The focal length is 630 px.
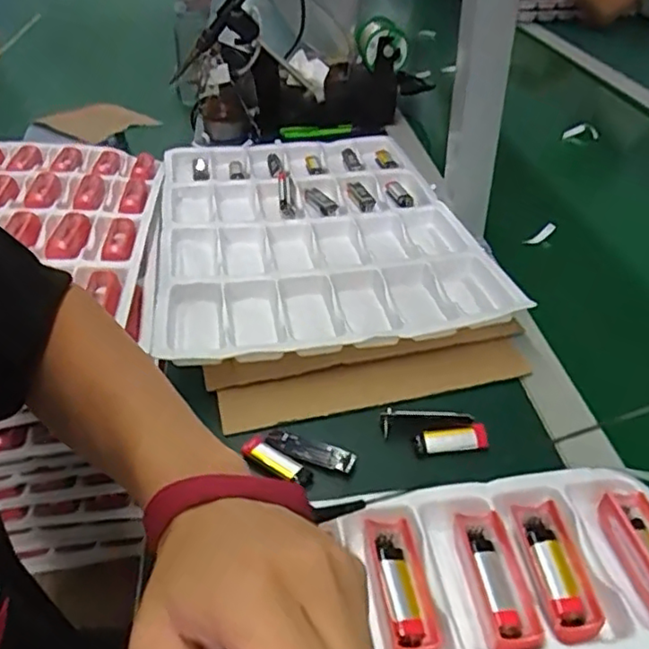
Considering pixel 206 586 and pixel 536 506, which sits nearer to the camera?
pixel 206 586

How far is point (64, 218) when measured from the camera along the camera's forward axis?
2.211 ft

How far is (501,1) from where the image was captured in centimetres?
57.7

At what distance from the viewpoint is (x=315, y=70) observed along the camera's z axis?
91.3cm

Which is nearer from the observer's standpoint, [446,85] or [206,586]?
[206,586]

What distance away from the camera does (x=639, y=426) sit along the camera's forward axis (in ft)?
2.538

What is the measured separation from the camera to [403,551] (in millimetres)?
385

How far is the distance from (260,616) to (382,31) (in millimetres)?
870

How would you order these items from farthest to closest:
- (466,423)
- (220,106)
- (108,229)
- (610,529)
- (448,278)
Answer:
(220,106), (108,229), (448,278), (466,423), (610,529)

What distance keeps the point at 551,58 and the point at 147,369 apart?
129.2 cm

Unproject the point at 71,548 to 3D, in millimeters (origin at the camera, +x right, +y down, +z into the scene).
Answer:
(-266, 235, 661)

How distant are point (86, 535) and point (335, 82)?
2.351ft

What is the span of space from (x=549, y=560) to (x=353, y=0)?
0.841 metres

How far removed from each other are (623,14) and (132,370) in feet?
5.129

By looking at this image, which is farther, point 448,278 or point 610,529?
point 448,278

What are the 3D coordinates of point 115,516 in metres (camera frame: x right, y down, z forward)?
(-0.212, 0.194, 0.636)

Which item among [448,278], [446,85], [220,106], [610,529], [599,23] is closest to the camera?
[610,529]

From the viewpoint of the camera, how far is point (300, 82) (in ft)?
2.991

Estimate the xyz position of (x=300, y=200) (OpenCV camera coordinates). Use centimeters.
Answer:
(-2.8, -14.8, 75.0)

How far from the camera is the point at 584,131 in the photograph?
0.953 m

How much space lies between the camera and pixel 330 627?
0.702ft

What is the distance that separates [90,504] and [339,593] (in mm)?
485

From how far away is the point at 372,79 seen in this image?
3.134 ft
